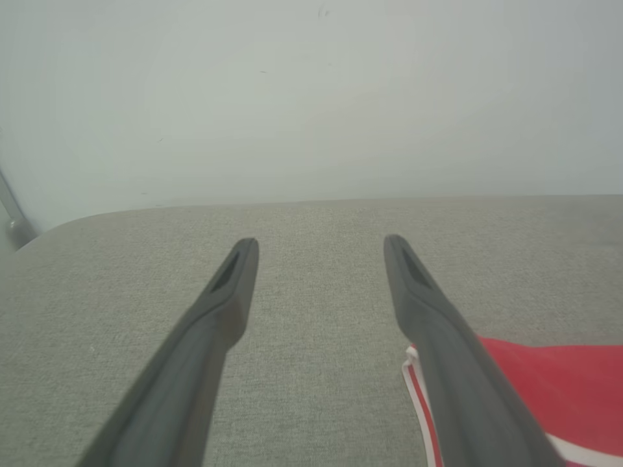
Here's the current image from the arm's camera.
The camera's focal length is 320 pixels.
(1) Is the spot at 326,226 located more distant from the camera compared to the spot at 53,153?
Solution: No
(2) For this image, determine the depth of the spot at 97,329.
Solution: Approx. 27.5 cm
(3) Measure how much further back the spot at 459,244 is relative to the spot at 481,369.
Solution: Approx. 28.9 cm
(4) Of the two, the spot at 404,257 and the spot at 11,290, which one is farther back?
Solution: The spot at 11,290
